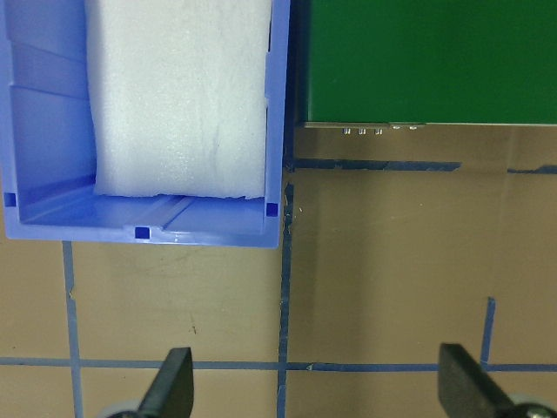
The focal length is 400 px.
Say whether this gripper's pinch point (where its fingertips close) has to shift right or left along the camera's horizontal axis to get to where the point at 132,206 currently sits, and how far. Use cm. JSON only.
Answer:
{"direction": "left", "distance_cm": 14.6}

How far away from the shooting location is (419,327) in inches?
18.53

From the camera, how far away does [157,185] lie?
0.396 meters

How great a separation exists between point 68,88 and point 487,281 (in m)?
0.475

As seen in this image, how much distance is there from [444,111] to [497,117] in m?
0.048

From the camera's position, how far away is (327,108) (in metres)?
0.350

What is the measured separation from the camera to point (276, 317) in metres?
0.462

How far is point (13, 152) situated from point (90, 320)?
0.237 meters

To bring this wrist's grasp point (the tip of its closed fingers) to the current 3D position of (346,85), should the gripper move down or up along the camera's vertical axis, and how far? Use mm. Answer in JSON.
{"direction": "up", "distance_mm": 165}

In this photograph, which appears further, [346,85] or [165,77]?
[165,77]

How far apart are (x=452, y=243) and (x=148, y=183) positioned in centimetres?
33.3

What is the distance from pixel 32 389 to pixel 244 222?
35.7 centimetres

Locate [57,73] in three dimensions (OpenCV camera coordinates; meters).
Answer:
(-0.185, -0.114, 0.334)

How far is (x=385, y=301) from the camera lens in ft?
1.518

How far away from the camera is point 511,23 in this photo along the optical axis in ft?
1.120

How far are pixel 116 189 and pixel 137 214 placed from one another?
7.7 cm

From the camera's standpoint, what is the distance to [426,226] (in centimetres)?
44.7

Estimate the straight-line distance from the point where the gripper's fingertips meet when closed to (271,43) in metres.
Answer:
0.214

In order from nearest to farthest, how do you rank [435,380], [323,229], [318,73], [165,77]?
[318,73] → [165,77] → [323,229] → [435,380]

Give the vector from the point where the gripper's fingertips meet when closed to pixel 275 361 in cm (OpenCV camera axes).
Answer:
(-1.9, 12.0, 31.3)

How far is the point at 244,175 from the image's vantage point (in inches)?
15.67

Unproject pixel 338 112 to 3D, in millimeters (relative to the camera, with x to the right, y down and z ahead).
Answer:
(50, -85, 351)

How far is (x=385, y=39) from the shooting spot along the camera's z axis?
1.118 ft

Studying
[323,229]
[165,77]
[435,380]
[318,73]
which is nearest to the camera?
[318,73]

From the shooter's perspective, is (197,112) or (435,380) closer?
(197,112)

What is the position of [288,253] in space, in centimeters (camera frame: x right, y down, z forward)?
(0.8, 4.8, 44.8)

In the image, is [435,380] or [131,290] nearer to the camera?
[131,290]
